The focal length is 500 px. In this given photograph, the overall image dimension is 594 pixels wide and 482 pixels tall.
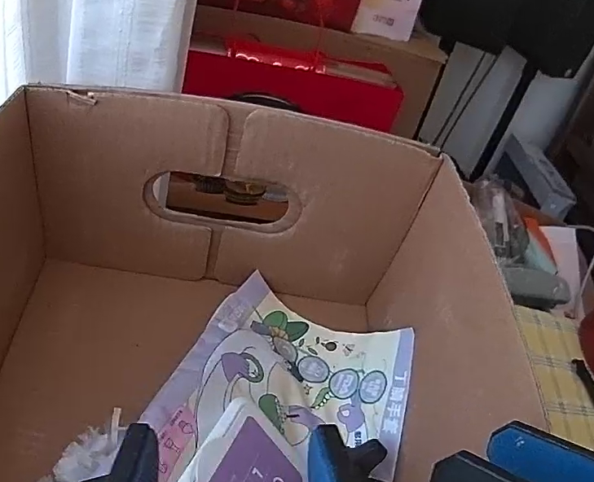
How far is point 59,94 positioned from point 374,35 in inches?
21.65

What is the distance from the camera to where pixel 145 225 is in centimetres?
32.3

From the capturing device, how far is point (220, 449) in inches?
8.61

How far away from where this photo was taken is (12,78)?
25.2 cm

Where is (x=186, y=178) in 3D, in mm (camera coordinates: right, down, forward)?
(-72, -42, 323)

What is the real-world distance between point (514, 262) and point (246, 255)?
0.549 m

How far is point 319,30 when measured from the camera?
62.3 centimetres

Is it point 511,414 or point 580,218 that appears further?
point 580,218

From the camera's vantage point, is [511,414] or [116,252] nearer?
[511,414]

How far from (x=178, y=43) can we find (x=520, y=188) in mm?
1046

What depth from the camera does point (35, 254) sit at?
0.310 meters

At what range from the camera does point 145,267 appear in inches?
13.64

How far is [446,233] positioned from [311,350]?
124 millimetres

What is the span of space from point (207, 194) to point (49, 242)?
120 millimetres

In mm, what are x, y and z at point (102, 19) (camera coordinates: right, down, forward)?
(-99, -122, 237)

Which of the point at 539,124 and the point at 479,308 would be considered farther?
the point at 539,124

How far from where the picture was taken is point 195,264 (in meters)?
0.346

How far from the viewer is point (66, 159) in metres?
0.285

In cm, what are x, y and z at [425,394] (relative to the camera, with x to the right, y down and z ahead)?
(7.2, 8.1, 25.9)

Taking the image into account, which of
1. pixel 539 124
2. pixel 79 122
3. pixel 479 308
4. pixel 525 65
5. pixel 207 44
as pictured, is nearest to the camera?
pixel 479 308

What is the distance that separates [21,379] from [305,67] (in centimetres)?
46.0

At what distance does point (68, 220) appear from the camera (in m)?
0.316

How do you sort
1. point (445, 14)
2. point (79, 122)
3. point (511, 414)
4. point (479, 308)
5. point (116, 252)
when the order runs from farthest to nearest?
point (445, 14), point (116, 252), point (79, 122), point (479, 308), point (511, 414)
